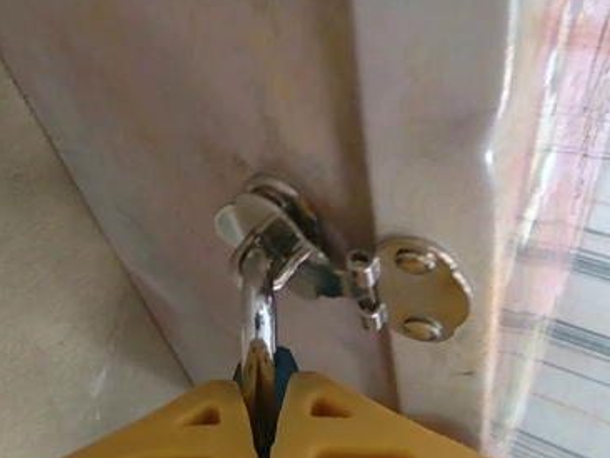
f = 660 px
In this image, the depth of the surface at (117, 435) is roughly 77 mm.
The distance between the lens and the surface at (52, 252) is 132 mm.
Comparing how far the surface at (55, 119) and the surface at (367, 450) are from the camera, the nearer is the surface at (367, 450).
